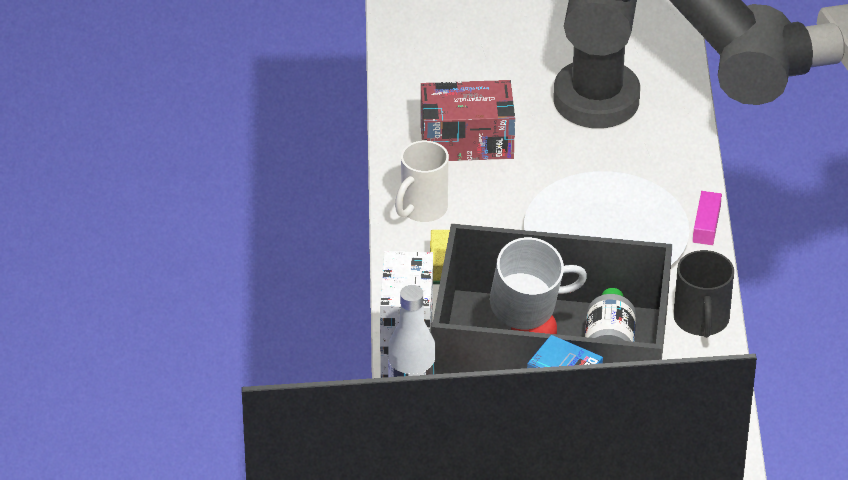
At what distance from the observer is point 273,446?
3.539 m

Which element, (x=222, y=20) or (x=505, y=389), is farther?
(x=222, y=20)

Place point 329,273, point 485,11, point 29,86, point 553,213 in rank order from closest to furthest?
point 553,213
point 485,11
point 329,273
point 29,86

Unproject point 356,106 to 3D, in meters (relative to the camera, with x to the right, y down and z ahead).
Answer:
(-0.122, -0.242, 5.645)

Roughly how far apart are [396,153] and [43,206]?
1.149 m

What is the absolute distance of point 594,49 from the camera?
443.5 centimetres

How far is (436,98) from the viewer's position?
14.609 feet

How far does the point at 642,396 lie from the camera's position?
11.616 feet

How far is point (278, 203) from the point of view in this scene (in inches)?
214.77

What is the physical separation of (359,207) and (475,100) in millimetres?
1026

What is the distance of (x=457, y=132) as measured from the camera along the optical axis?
4.436 metres

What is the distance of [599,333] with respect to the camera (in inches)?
161.15

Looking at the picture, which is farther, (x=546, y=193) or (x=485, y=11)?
(x=485, y=11)

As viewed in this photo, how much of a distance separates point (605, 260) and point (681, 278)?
107 millimetres

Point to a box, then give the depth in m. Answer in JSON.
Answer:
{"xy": [469, 118], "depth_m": 4.421}

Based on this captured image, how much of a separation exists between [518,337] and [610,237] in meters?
0.357

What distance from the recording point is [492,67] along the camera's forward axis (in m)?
4.626

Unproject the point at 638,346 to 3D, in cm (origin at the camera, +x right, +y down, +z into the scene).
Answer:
(27.8, 13.8, 403.3)
